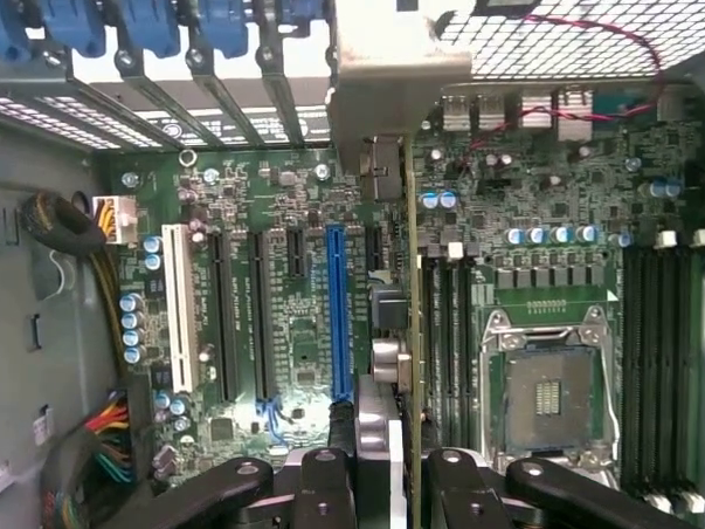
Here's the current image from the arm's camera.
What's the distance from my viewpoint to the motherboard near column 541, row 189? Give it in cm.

It's roughly 25.0 centimeters from the lens.

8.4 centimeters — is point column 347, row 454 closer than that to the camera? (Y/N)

N

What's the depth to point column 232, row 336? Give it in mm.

That's 245 millimeters.

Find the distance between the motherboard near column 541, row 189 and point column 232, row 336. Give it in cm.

Best guess: 18.5 centimeters.

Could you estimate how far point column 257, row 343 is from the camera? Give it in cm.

Approximately 24.5 centimeters.

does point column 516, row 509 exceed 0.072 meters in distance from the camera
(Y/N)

Y

